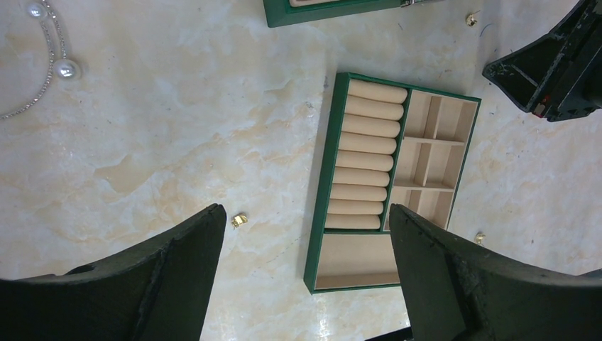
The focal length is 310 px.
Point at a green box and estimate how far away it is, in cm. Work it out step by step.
Position in the image: (429, 156)
Opposite edges: (368, 287), (409, 85)
Apparent span = sqrt((409 - 368)**2 + (287 - 85)**2) = 206 px
Physical span ~ 21.6 cm
Depth = focal length * physical span / apparent span = 310 * 21.6 / 206 = 32.5 cm
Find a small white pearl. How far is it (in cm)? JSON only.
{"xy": [67, 70], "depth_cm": 21.3}
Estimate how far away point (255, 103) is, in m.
0.267
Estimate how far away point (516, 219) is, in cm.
41.3
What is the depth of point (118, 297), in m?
0.064
